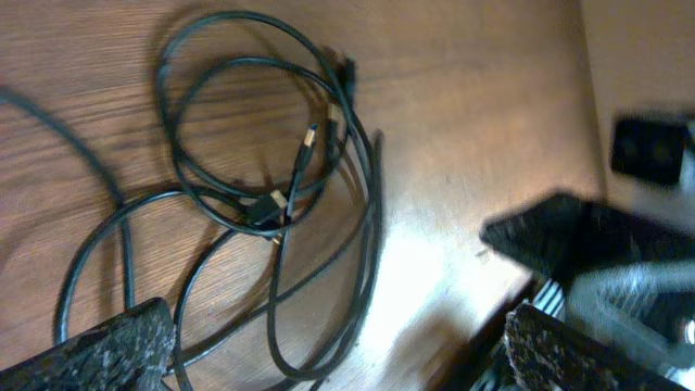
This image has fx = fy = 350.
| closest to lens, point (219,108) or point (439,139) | Point (219,108). |
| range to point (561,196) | 24 centimeters. |
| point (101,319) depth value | 20 centimeters. |
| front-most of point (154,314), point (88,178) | Point (154,314). |
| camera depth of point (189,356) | 22 centimeters. |
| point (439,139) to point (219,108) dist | 23 centimeters. |
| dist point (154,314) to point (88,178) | 15 centimeters. |
